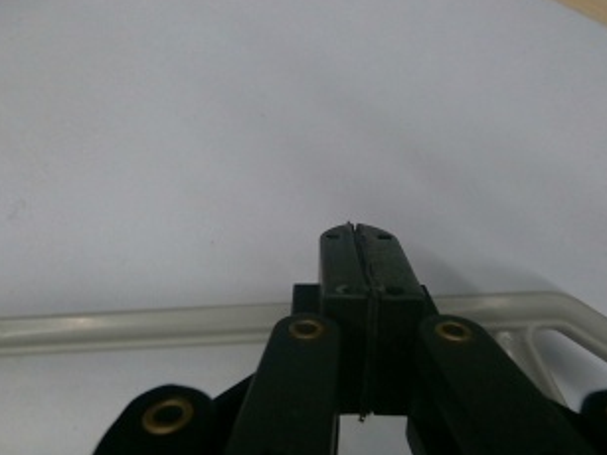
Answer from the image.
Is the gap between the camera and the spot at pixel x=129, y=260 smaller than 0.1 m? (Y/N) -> N
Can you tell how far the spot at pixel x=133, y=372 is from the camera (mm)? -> The spot at pixel x=133, y=372 sits about 133 mm away.
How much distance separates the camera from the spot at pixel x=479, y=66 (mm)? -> Estimated at 179 mm.
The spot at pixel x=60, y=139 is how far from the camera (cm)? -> 17.3 cm, roughly.
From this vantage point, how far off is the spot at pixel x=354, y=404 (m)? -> About 0.080 m.
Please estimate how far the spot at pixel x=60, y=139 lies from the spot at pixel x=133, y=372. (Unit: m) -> About 0.100 m, straight-line.
